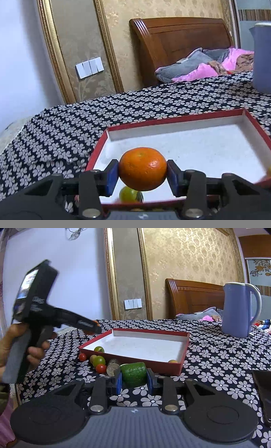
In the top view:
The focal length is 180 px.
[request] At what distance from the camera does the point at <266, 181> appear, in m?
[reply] 0.174m
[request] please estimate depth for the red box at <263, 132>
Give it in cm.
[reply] 25.6cm
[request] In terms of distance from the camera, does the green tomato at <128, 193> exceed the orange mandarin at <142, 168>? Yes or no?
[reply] yes
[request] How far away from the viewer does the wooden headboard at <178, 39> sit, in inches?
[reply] 56.7in
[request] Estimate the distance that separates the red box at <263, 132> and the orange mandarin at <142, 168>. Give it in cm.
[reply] 26.8cm
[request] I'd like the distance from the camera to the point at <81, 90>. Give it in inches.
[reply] 39.9in
